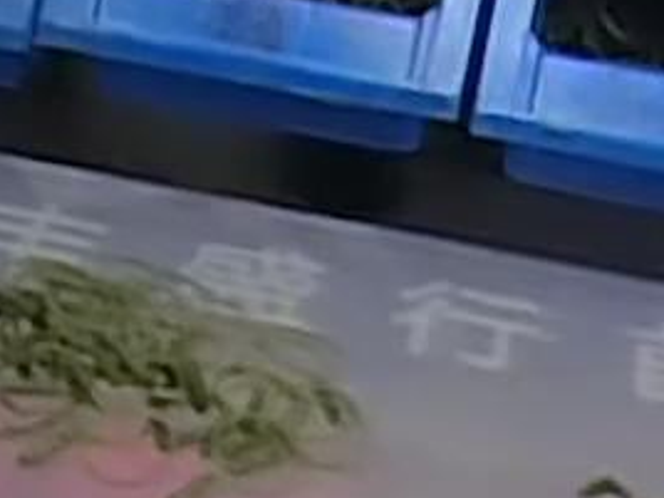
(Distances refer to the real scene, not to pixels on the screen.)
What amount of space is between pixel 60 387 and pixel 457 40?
0.540 feet

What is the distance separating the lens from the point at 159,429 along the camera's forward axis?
0.430 meters

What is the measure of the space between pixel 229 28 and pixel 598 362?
0.144 m

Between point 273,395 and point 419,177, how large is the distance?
331mm

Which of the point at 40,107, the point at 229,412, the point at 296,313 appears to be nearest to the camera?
the point at 229,412

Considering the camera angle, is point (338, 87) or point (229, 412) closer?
point (229, 412)

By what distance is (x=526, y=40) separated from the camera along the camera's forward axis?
1.758ft

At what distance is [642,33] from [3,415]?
281 millimetres

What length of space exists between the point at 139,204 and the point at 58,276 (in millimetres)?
65

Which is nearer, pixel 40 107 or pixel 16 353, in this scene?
pixel 16 353

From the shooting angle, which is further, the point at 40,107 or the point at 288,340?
the point at 40,107

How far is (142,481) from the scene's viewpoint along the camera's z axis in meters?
0.417

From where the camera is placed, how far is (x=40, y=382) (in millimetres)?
438

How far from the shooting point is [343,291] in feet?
1.639

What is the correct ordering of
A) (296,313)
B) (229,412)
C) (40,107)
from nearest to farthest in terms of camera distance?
(229,412) < (296,313) < (40,107)

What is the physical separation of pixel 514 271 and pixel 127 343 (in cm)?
12.2

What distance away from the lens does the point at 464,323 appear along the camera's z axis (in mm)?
492

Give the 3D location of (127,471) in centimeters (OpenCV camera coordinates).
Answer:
(-4.5, 4.9, 41.8)

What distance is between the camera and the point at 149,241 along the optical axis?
1.678 feet

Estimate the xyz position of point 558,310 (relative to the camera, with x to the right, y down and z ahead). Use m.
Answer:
(0.059, 0.016, 0.503)

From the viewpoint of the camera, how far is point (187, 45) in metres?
0.541

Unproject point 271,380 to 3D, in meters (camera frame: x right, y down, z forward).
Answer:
(-0.014, 0.031, 0.448)

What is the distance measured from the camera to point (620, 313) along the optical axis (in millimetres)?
508
